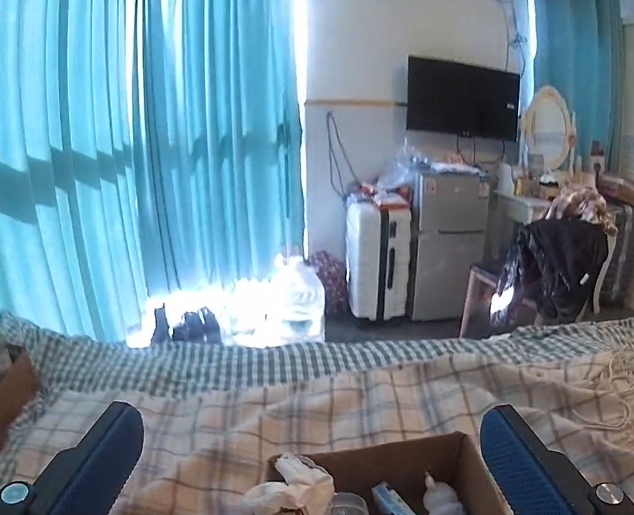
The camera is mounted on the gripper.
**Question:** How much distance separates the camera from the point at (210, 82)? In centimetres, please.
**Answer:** ~210.6 cm

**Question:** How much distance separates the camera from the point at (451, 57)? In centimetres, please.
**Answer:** ~208.7 cm

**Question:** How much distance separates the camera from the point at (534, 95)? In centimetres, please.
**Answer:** ~211.9 cm

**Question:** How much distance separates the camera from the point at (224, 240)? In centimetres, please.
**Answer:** ~239.8 cm

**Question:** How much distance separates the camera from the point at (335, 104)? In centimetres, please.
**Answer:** ~215.0 cm

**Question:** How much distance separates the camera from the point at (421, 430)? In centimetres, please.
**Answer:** ~51.6 cm

